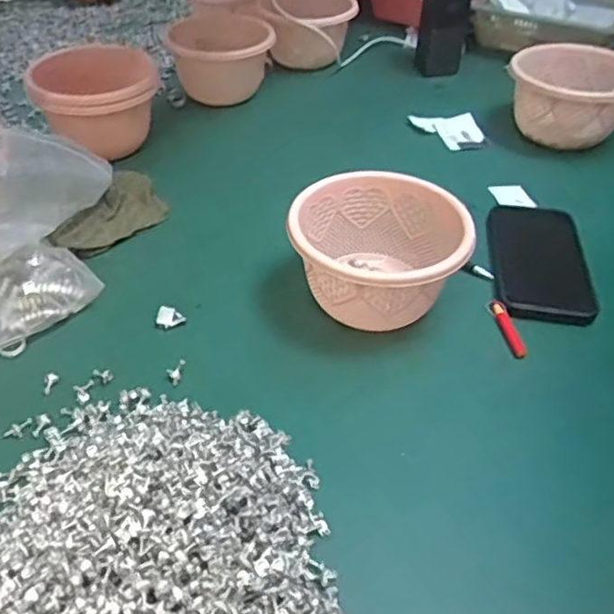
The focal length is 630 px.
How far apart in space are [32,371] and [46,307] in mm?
59

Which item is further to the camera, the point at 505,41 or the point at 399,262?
the point at 505,41

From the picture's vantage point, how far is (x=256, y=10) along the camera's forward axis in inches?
35.45

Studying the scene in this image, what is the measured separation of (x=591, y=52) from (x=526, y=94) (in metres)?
0.119

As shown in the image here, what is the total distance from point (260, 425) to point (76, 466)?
0.424 ft

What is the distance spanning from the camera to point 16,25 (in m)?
0.999

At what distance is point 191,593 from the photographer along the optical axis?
1.169ft

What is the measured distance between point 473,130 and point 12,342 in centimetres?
59.5

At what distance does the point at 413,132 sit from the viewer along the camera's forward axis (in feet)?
2.659

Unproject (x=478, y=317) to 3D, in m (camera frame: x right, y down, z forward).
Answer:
(0.151, 0.008, 0.579)

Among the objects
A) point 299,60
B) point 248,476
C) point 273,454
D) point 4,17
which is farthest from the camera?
point 4,17

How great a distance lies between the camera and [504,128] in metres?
0.814

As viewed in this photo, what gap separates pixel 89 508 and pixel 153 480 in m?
0.039

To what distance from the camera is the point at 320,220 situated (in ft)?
1.885

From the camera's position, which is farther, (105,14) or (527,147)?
(105,14)

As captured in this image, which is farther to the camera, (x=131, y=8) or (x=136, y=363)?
(x=131, y=8)

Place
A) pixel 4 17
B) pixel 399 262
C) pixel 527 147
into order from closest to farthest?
pixel 399 262, pixel 527 147, pixel 4 17

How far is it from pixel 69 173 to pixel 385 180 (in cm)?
28.2

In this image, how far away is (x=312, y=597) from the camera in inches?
14.99

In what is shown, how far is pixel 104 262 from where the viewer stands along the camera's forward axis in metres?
0.589

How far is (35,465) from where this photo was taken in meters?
0.432

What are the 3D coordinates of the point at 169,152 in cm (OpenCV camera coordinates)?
(-17.3, -19.5, 77.4)

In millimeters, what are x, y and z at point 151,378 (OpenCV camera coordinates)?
(-124, 56, 503)
